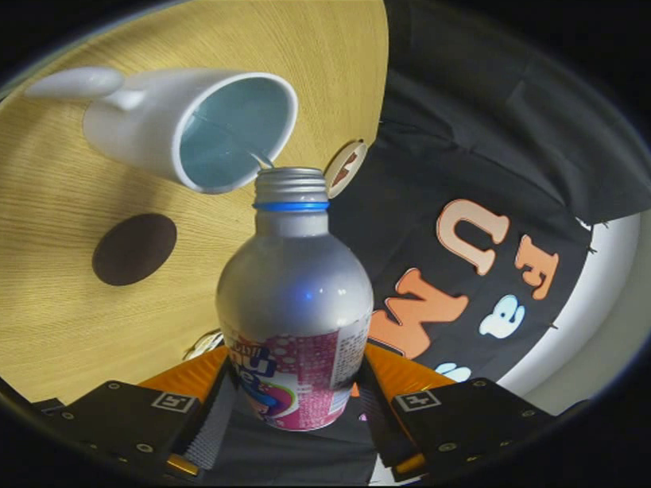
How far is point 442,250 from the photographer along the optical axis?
82.6 centimetres

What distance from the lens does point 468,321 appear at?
2.685 feet

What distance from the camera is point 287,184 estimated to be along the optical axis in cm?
9.2

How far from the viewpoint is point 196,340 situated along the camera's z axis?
464 mm

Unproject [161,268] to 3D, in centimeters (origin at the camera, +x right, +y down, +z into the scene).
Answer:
(-18.7, 3.2, 25.0)

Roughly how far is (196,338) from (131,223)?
0.393 meters

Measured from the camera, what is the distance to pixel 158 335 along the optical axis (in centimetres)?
31.0

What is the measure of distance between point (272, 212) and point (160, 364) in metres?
0.480

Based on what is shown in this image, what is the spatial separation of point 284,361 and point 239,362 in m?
0.026

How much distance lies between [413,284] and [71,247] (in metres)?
0.876

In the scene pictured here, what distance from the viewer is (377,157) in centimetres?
84.4

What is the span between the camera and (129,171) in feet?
0.465

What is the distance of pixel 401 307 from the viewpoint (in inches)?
32.88

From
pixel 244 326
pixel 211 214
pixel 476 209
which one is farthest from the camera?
pixel 476 209

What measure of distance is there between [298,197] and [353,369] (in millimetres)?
95

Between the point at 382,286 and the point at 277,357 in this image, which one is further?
the point at 382,286

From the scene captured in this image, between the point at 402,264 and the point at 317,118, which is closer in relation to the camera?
the point at 317,118

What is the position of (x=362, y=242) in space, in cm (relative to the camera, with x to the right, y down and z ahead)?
(12.2, -0.8, 84.6)

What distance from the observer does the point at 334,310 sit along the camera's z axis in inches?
3.53

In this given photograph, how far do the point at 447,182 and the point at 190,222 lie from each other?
0.860m

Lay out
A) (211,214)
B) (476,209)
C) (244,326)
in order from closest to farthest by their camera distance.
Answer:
(244,326), (211,214), (476,209)

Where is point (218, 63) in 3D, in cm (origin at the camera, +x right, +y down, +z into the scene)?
(-8.2, -17.8, 14.7)
